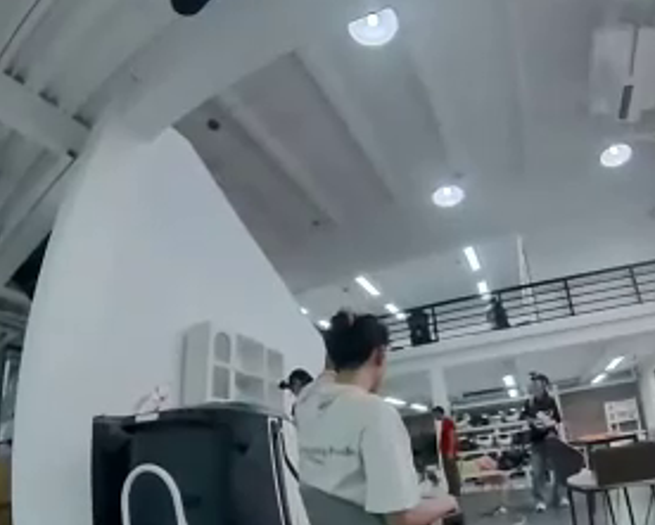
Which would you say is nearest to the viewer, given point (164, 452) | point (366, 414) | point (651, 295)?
point (366, 414)

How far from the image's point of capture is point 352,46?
448.3 centimetres

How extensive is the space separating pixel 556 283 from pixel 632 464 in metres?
5.534

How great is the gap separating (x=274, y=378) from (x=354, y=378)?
2.389 meters

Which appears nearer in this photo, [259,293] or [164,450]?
[164,450]

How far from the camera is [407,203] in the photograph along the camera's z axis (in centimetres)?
609.1

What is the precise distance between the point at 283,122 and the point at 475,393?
5451mm

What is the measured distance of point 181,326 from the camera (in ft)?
9.106

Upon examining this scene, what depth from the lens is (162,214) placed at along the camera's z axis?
117.43 inches

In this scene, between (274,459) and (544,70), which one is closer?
(274,459)

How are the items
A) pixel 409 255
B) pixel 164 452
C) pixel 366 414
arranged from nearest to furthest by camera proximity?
pixel 366 414 → pixel 164 452 → pixel 409 255

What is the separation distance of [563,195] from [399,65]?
346.3 centimetres

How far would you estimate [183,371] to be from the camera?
263.9 cm

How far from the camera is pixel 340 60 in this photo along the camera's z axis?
4656 millimetres

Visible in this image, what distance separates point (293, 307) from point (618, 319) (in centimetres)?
487.4

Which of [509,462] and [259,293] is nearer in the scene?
[259,293]

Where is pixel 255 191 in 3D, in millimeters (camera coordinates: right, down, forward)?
(-1200, -1187, 6196)

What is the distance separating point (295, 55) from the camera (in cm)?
463.9

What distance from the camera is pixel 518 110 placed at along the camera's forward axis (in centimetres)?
464.7

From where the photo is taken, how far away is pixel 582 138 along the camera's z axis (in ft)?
15.255

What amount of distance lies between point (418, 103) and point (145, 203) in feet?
12.305

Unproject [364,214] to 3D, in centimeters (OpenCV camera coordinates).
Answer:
(62.2, -83.5, 636.4)

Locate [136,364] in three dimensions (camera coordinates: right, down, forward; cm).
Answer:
(-130.7, 62.1, 230.1)
